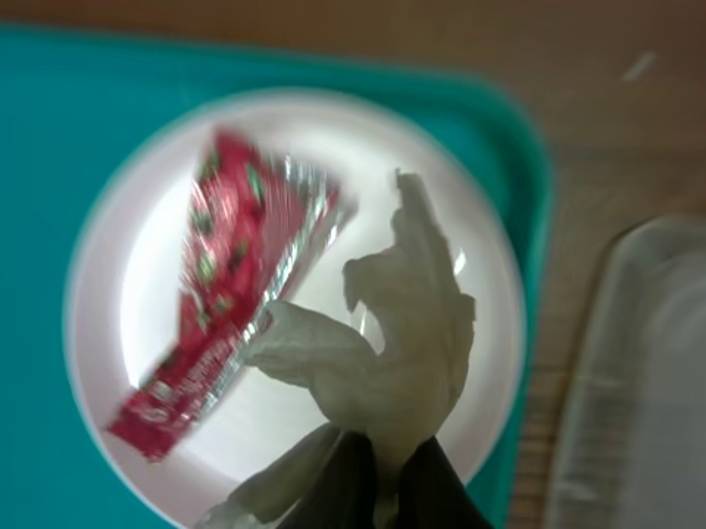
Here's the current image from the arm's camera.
Work out which of the surface at (153, 113) and the surface at (369, 110) is closer to the camera.
Answer:
surface at (369, 110)
Which is nearest the camera out of the surface at (53, 344) and the surface at (512, 319)?
Answer:
surface at (512, 319)
What's the range from the camera to the surface at (286, 213)? [inches] Leave out the unit.
Answer:
7.7
I want to know how far the surface at (240, 159) is from the camera. [inches] Leave out the unit.
Answer:
7.7
Camera-to-surface at (702, 356) range? [inches] Leave out the unit.
Answer:
7.3
How far is the surface at (286, 213) located from the surface at (153, 113)? [inches] Leave out the unit.
Answer:
3.5
What is the distance between the surface at (702, 356) and the surface at (512, 319), measured point to point? [inches] Leave out the unit.
Answer:
3.3
